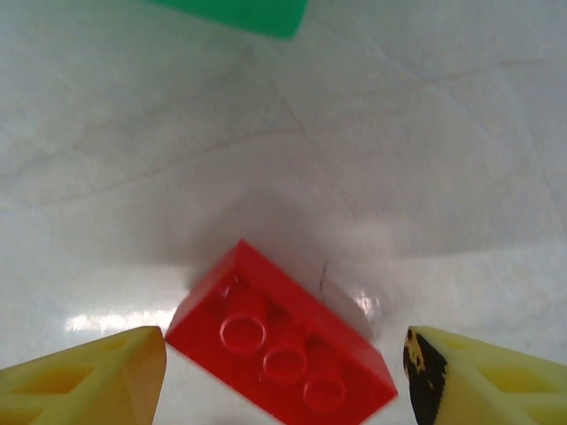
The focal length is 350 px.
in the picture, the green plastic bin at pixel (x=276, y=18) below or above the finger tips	above
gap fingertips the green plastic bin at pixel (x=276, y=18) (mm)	77
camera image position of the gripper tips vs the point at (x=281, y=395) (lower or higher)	higher
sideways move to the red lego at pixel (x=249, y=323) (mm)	left by 10
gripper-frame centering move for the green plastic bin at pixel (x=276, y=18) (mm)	left by 2 / up by 77
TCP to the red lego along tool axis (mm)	5
